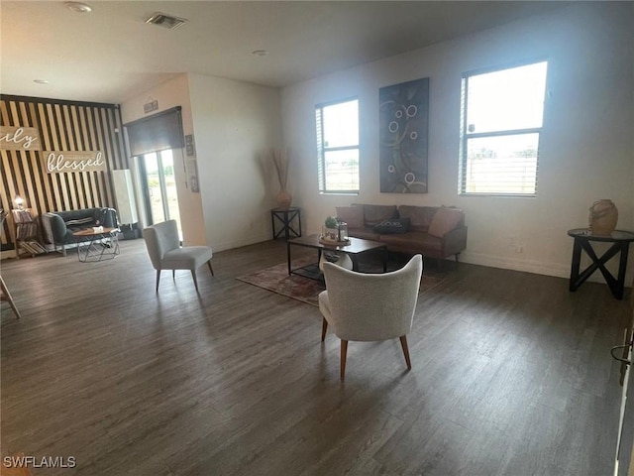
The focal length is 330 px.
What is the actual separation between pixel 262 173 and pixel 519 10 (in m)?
4.60

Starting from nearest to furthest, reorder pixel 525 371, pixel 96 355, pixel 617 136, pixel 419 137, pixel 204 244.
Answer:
1. pixel 525 371
2. pixel 96 355
3. pixel 617 136
4. pixel 419 137
5. pixel 204 244

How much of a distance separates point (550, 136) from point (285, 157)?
4.38 m

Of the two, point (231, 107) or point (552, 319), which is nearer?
point (552, 319)

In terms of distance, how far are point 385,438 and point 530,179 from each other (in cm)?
368

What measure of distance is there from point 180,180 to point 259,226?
1670 mm

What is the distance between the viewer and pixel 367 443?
5.67 feet

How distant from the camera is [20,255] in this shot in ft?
21.2

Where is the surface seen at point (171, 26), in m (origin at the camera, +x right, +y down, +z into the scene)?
(-1.58, -2.30, 3.62)

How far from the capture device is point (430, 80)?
15.2 feet

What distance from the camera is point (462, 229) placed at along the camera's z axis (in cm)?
443

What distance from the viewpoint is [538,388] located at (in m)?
2.08

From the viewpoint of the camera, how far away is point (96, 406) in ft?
6.93

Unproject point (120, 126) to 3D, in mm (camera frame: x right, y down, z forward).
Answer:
(-4484, -2541, 7602)

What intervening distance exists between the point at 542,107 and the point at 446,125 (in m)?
1.11

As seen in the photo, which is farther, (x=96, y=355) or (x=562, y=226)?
(x=562, y=226)

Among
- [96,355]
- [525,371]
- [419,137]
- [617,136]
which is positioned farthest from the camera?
[419,137]

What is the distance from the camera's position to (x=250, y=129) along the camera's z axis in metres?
6.29

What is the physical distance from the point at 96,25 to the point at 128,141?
450 centimetres

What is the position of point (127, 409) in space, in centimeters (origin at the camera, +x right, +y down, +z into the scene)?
(-118, 106, 207)

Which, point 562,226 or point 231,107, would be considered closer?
point 562,226

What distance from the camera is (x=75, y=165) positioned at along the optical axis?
715 centimetres

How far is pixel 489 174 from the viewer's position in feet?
14.4
